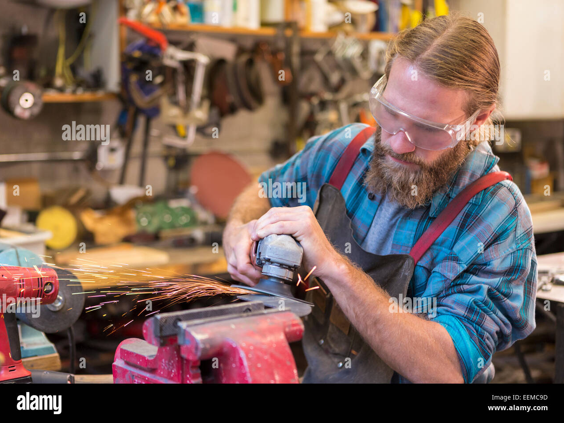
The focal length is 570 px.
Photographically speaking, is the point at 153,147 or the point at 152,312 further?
the point at 153,147

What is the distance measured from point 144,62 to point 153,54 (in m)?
0.07

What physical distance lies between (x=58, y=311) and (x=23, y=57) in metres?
2.13

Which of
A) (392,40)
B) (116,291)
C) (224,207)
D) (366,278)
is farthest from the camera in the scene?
(224,207)

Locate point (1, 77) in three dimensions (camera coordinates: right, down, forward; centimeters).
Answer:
(-140, -67, 287)

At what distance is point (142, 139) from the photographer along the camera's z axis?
3.72 meters

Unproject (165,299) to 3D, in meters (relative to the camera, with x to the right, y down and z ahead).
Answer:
(-0.59, 0.45, 2.93)

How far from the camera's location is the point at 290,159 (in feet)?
6.53

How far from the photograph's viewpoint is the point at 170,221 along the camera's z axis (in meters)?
3.47

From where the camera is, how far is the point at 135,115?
3.42m

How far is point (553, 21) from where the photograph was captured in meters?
4.53

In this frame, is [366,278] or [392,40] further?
[392,40]

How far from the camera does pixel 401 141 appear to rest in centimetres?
149

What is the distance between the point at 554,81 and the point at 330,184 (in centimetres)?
366

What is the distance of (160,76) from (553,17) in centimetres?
320

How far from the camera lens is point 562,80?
182 inches

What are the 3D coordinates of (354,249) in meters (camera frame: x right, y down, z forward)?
(0.21, 0.11, 1.62)

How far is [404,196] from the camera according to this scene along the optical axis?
1.58 meters

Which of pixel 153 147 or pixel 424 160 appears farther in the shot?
pixel 153 147

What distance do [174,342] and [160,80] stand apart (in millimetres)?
2463

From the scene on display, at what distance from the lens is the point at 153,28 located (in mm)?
3344

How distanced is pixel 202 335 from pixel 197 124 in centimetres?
269

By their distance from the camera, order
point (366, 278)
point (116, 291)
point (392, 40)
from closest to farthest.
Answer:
point (366, 278) → point (392, 40) → point (116, 291)
